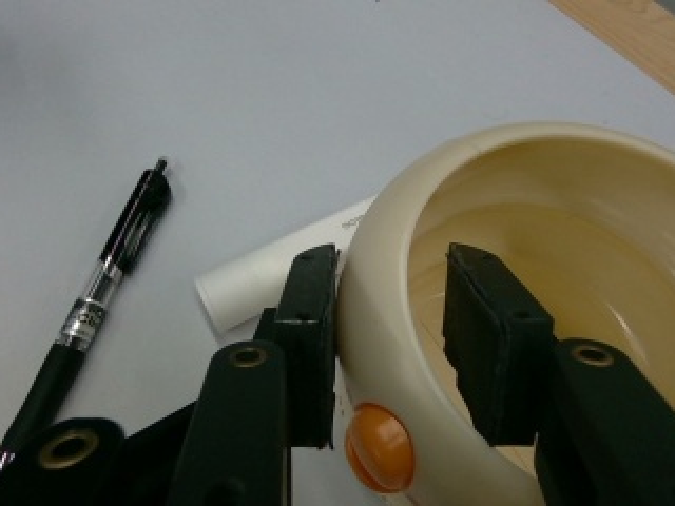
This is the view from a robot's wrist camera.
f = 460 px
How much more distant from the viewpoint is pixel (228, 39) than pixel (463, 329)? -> 18.7 cm.
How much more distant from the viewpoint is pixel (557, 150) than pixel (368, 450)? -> 4.9 cm.
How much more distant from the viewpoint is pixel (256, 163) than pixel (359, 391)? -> 15.0 cm.
